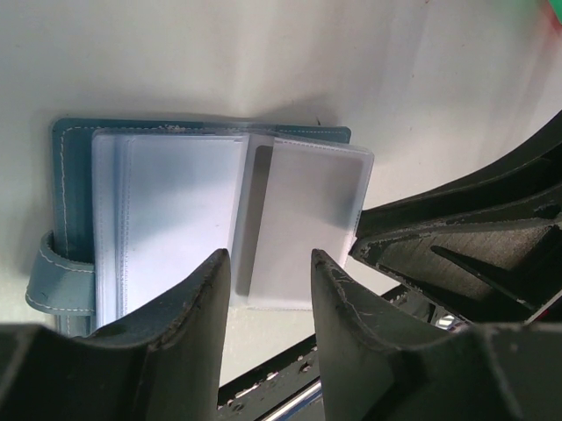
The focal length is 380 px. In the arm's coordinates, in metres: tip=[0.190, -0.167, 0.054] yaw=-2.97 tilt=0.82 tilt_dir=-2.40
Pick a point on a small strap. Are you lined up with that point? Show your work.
Small strap: at (61, 294)
Where the gripper would land if lowered straight down: (212, 221)
Error right in the picture ≈ -0.068 m
Error up in the picture ≈ -0.002 m
Picture right, in the arm's axes = (cos(yaw), sin(yaw)) = (cos(-2.97), sin(-2.97)) = (-0.985, -0.171)
Picture up, in the arm's axes = (-sin(yaw), cos(yaw)) = (0.171, -0.985)
Move = error right * picture right + error up * picture up = -0.068 * (-0.985, -0.171) + (-0.002) * (0.171, -0.985) = (0.067, 0.014) m
New position = tip + move = (0.190, -0.167) + (0.067, 0.014) = (0.257, -0.153) m
Distance to move = sqrt(0.067^2 + 0.014^2) = 0.068 m
Lined up (within 0.02 m)? 0.068 >= 0.02, so no
